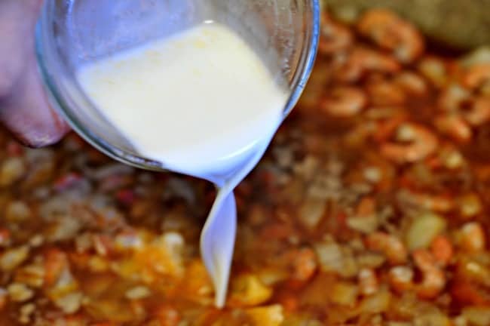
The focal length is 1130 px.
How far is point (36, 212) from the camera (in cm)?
41.2
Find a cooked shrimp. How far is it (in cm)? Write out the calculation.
Position in the image: (392, 34)
Edge pixels: (362, 16), (421, 53)
Span in the image = sqrt((421 - 362)^2 + (53 - 16)^2) = 70 px
True span: about 3.0 cm
Depth = focal length * true span / span in the image = 1130 * 3.0 / 70 = 48.4 cm
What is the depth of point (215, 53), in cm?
36.2
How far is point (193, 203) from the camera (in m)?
0.42
